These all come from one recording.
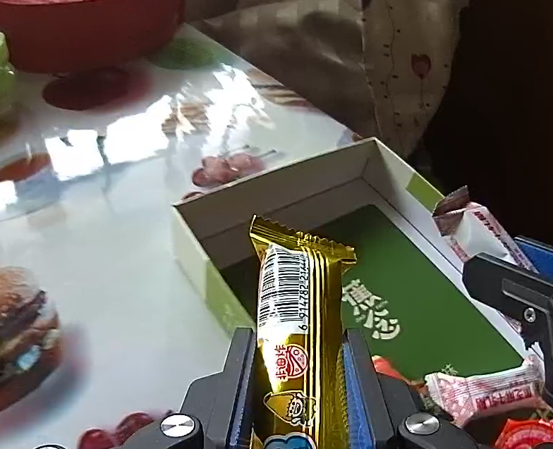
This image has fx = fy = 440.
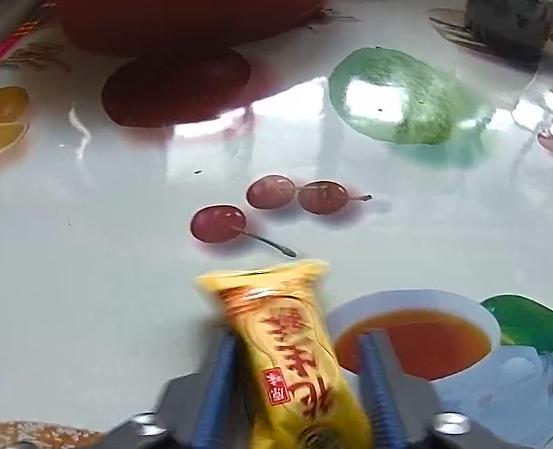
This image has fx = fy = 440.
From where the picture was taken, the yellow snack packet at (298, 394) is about 3.6 in away.
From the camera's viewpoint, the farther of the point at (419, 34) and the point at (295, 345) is the point at (419, 34).
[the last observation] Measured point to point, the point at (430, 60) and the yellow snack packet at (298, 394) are 8.7 in apart.
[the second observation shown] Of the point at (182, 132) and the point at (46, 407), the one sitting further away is the point at (182, 132).
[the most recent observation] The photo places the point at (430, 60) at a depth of 9.4 in.
